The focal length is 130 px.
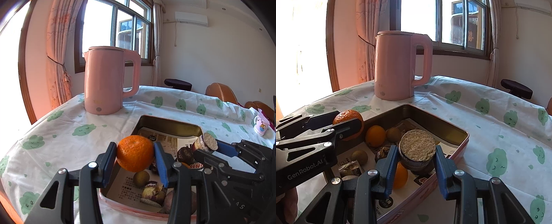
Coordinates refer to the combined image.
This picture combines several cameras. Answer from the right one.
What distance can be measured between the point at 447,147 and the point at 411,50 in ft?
0.922

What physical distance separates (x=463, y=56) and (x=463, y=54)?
0.107ft

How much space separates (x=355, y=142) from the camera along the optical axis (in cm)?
20.6

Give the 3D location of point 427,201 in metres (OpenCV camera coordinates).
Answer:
(0.017, 0.114, 0.128)

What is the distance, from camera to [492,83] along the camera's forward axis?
188.5cm

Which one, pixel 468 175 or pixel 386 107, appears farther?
pixel 386 107

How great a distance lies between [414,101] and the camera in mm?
375

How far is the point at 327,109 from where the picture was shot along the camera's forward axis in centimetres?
31.0

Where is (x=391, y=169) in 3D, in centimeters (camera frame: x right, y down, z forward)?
(-1.6, 4.1, 8.3)

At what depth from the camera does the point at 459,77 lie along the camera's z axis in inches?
63.04

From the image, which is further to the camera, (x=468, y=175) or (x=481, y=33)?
(x=481, y=33)

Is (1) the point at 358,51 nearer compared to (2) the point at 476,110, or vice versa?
(2) the point at 476,110

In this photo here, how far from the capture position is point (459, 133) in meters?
0.194

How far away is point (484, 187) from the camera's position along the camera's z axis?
61mm

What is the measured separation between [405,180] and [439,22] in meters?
1.545

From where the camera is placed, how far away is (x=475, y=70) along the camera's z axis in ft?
5.630

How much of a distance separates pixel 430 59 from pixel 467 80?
1.589 m
